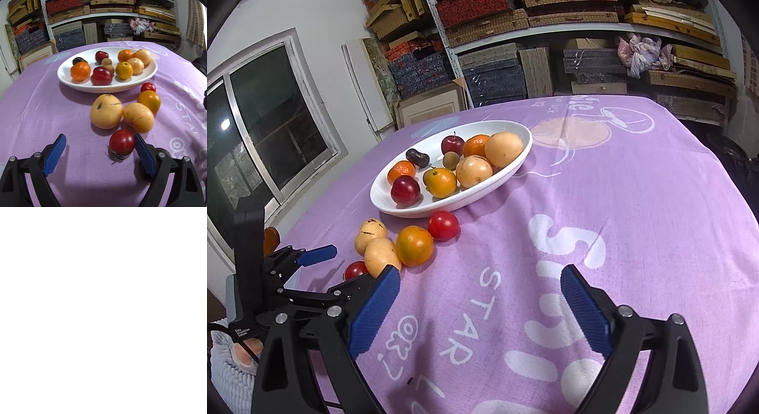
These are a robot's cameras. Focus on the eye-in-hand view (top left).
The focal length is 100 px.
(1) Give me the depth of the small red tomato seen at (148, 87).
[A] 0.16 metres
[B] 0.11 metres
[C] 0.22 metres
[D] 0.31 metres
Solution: A
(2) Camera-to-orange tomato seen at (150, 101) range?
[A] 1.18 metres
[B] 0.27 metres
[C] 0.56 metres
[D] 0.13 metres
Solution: D
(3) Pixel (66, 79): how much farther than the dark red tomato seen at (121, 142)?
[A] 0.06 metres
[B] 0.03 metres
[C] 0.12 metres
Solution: C
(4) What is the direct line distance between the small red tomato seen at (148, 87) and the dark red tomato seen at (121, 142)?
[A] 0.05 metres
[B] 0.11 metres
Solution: B
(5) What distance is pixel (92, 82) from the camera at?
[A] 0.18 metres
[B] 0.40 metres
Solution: A
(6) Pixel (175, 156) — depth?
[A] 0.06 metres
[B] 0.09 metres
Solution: B
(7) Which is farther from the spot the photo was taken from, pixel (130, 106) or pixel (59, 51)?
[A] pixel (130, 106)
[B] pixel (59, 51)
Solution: B
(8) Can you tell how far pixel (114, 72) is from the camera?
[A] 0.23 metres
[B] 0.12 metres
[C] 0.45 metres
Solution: A
